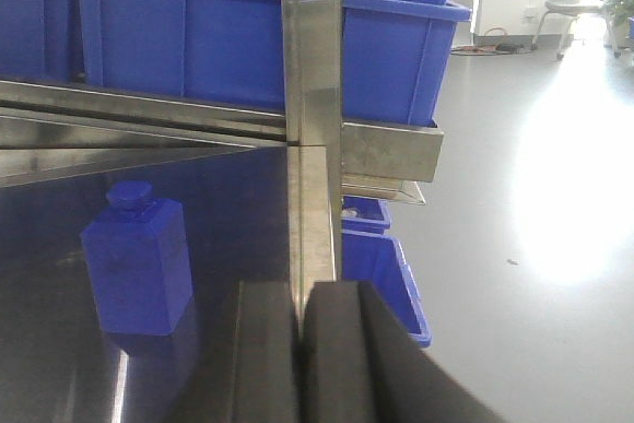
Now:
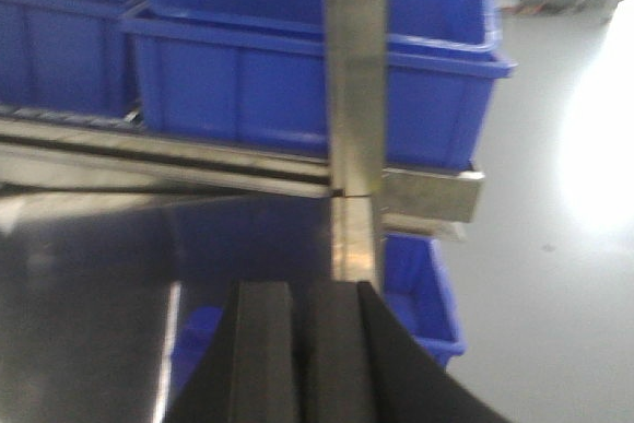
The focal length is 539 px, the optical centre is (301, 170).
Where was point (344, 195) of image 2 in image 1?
[300, 144]
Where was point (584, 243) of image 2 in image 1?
[549, 255]
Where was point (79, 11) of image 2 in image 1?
out of view
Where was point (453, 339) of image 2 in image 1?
[419, 330]
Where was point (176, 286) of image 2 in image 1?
hidden
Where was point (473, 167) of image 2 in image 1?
[434, 123]
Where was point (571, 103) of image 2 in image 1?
[529, 129]
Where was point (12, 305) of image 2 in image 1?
out of view
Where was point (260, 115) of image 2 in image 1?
[212, 67]
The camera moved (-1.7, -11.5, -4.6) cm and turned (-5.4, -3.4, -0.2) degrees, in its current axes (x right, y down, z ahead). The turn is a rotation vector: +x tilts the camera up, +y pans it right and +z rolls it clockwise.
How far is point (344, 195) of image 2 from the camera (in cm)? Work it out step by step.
Same point in image 1: (300, 144)
Lens distortion: small
Corrected for the turn = (300, 144) rotated by (5.4, 3.4, 0.2) degrees = (332, 93)
Parallax in y = 93 - 195 = -102 px
Pixels from centre = 93 - 170 = -77 px
Depth = (focal length * move down - pixels from centre * move ahead) / parallax = (539 * (-11.5) - (-77) * (-4.6)) / (-102) = (-6198.5 - 354.2) / (-102) = -6552.7 / (-102) = 64.2 cm
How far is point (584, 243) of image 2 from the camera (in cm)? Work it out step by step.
Same point in image 1: (549, 255)
Lens distortion: small
Corrected for the turn = (549, 255) rotated by (5.4, 3.4, 0.2) degrees = (586, 206)
Parallax in y = 206 - 243 = -37 px
Pixels from centre = 206 - 170 = 36 px
Depth = (focal length * move down - pixels from centre * move ahead) / parallax = (539 * (-11.5) - 36 * (-4.6)) / (-37) = (-6198.5 - (-165.6)) / (-37) = -6032.9 / (-37) = 163.1 cm
